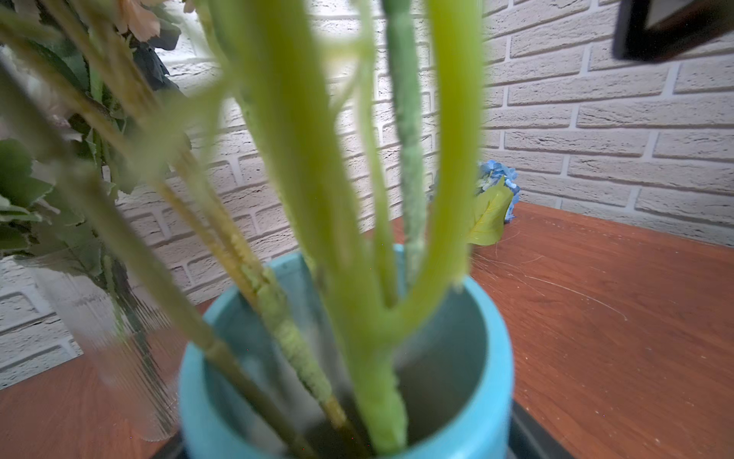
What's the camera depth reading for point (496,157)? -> 27.1 in.
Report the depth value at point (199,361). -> 2.5 in.
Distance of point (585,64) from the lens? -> 19.2 in.
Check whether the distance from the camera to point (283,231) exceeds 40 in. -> No.
